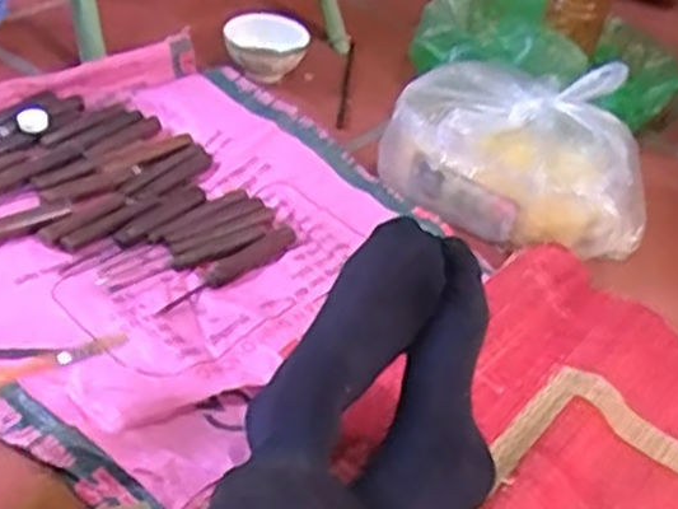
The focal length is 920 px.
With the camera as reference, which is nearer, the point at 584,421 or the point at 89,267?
the point at 584,421

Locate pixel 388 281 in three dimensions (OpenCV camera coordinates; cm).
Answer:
(3.5, 1.9, 65.3)

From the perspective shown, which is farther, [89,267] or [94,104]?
[94,104]

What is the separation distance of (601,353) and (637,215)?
180 millimetres

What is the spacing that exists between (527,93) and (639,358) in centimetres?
30.3

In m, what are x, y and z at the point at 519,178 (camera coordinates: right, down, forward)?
(0.174, -0.073, 0.886)

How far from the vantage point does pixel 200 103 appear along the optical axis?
3.499ft

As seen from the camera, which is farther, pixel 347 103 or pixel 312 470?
pixel 347 103

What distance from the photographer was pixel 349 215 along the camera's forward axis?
956 millimetres

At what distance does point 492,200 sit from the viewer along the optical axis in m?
0.924

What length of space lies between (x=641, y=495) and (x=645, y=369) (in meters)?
0.146

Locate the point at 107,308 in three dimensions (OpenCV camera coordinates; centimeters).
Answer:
(-20.8, 4.9, 83.4)

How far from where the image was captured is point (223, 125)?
1.045 metres

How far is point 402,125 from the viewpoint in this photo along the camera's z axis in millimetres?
972

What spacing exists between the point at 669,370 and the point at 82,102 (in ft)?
2.298

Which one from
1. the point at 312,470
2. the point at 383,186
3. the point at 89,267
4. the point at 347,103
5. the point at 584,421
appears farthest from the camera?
the point at 347,103

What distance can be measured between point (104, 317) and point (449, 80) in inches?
17.56

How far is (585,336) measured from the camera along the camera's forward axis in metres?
0.873

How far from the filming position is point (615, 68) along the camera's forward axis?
1.001 metres

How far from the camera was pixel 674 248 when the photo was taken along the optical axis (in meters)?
1.023

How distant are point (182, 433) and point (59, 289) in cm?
20.5

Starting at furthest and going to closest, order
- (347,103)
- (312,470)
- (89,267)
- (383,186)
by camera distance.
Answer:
(347,103)
(383,186)
(89,267)
(312,470)

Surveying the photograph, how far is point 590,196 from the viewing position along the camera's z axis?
91.3 centimetres
